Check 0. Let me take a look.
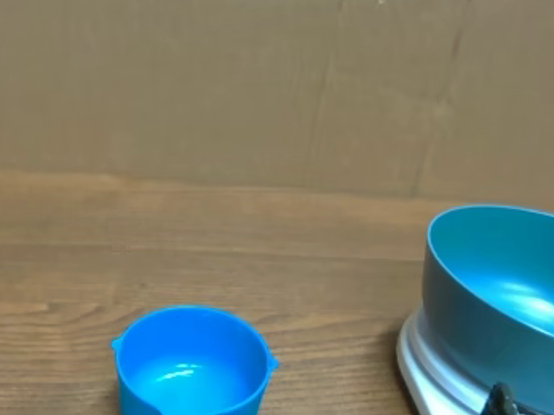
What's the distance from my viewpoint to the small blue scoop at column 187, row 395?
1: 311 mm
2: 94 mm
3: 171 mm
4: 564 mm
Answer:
1: 311 mm
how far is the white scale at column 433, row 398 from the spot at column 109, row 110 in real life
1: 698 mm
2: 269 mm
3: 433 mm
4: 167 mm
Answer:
3: 433 mm
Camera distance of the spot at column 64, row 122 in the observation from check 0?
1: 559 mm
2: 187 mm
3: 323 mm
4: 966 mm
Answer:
1: 559 mm
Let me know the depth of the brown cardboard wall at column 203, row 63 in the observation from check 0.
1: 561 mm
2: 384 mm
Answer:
1: 561 mm
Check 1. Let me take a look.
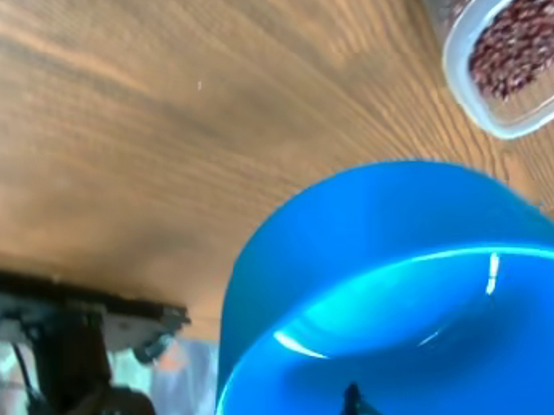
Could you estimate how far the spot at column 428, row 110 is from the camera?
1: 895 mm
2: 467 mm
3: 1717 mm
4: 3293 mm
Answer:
2: 467 mm
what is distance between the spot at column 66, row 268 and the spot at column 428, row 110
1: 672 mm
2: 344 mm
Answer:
2: 344 mm
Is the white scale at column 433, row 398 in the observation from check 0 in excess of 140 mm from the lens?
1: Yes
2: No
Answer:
1: Yes
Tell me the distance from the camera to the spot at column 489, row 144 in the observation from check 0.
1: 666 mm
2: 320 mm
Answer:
1: 666 mm
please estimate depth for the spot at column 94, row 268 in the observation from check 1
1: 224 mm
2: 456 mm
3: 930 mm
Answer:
2: 456 mm
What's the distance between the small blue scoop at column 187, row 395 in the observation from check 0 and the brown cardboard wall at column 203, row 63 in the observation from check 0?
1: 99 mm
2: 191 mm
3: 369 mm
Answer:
3: 369 mm
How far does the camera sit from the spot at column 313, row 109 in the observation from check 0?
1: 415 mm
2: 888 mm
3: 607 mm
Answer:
3: 607 mm
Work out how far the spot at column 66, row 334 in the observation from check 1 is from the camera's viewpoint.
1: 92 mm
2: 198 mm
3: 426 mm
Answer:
3: 426 mm
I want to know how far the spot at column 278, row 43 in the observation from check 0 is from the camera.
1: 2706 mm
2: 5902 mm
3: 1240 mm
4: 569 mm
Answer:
4: 569 mm
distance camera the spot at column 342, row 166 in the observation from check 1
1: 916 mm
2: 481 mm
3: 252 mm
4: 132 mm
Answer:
2: 481 mm
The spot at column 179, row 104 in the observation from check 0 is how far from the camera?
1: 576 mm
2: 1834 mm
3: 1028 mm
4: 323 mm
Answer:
1: 576 mm
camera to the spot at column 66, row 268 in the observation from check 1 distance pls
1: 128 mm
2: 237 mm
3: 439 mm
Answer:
3: 439 mm
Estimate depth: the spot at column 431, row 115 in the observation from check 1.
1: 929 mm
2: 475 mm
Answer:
2: 475 mm
